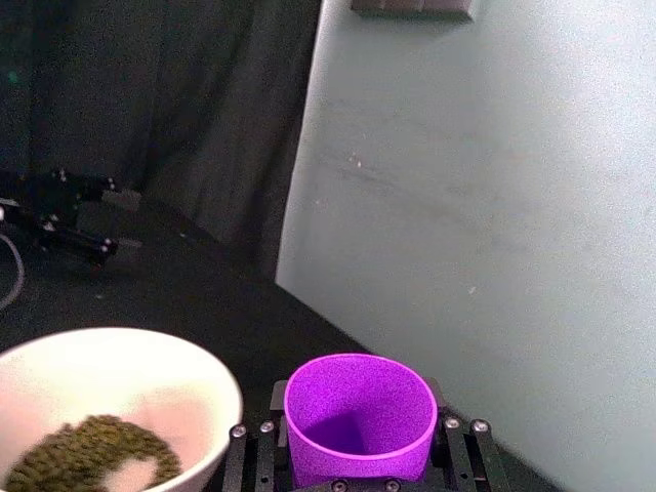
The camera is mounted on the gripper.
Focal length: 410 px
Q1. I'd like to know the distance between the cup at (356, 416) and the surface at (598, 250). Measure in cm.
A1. I get 57 cm.

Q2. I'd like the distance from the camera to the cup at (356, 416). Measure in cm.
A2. The camera is 16 cm from the cup at (356, 416).

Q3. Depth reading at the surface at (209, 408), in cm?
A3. Approximately 25 cm.

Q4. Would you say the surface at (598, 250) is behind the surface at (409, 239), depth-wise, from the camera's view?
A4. no

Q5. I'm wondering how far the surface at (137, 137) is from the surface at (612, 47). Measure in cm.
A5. Straight line: 81 cm.

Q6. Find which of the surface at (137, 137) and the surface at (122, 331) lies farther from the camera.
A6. I think the surface at (137, 137).

